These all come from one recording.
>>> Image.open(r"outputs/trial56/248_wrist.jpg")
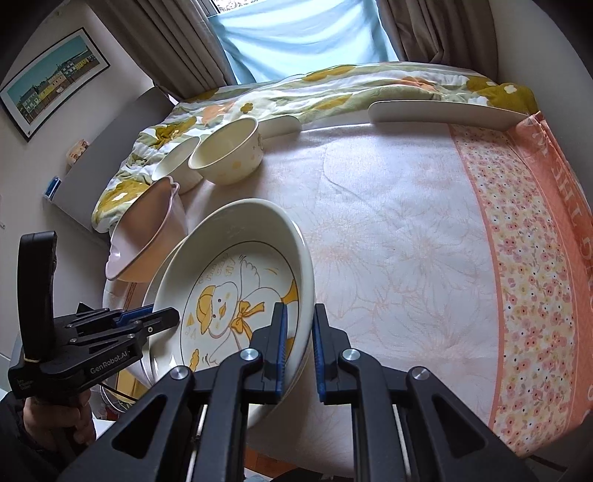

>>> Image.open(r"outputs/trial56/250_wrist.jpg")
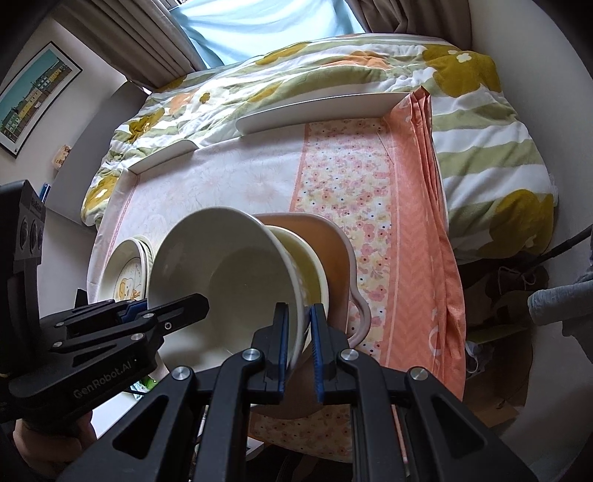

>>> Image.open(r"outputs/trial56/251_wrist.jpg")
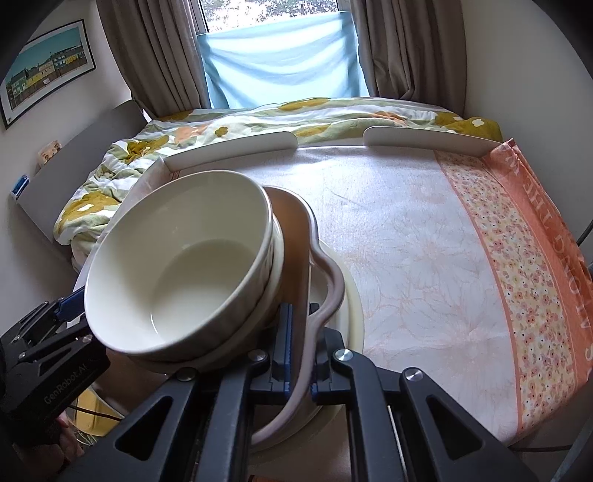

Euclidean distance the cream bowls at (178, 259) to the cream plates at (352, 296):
4.7 inches
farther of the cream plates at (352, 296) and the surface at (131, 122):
the surface at (131, 122)
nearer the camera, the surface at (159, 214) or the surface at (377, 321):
the surface at (159, 214)
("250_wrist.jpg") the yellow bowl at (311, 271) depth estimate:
5.5 inches
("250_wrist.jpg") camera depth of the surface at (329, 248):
5.9 inches
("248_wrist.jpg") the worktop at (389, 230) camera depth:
7.6 inches
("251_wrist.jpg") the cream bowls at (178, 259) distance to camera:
5.6 inches
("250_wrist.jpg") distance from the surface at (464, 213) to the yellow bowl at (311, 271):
15.2 inches
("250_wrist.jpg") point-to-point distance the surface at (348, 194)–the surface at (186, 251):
6.5 inches
